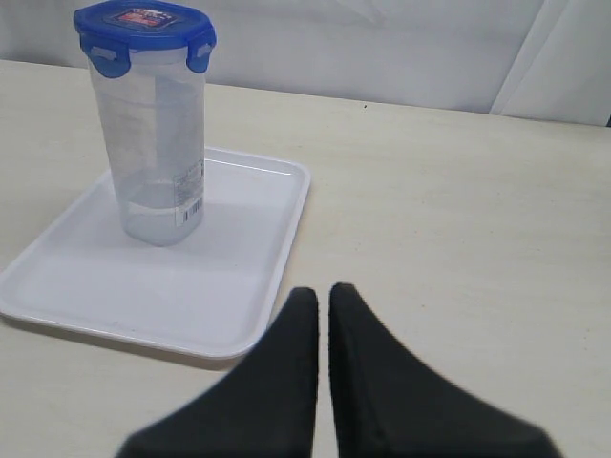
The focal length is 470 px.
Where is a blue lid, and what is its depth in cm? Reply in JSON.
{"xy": [113, 28], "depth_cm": 28.0}
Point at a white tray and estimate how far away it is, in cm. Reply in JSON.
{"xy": [198, 296], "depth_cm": 36.0}
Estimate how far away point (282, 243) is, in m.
0.414
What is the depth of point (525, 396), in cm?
31.9
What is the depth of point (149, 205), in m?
0.369
